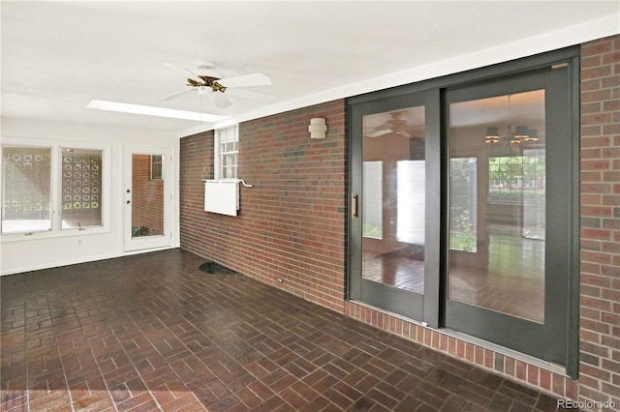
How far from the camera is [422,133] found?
119 inches

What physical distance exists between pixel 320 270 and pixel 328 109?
5.97 ft

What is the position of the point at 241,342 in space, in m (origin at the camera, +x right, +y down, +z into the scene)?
(-0.61, 1.22, 2.99)

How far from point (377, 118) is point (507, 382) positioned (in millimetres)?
2476

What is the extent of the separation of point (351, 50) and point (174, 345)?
2877 millimetres

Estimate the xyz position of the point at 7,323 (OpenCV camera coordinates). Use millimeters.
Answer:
(-3024, 1176, 3361)

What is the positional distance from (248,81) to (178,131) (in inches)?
178

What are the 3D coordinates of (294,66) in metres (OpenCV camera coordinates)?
(-0.14, -1.24, 2.97)

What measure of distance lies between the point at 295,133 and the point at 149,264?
3.49 metres

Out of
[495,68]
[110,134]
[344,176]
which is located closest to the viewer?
[495,68]

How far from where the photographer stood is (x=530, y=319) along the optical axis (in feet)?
8.02

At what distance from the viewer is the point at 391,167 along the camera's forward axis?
330 centimetres

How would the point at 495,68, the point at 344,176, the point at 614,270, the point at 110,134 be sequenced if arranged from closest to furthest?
the point at 614,270, the point at 495,68, the point at 344,176, the point at 110,134

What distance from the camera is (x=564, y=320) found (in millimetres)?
2275

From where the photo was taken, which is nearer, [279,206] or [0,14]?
[0,14]

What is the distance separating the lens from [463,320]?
2797 millimetres

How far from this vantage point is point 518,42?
2.38 m

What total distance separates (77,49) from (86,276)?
363 centimetres

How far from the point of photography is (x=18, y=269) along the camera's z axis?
5219 millimetres

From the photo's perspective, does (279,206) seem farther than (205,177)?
No

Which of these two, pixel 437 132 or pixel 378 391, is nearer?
pixel 378 391

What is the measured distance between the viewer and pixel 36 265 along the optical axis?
538 centimetres

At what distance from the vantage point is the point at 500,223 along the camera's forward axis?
2.64 meters
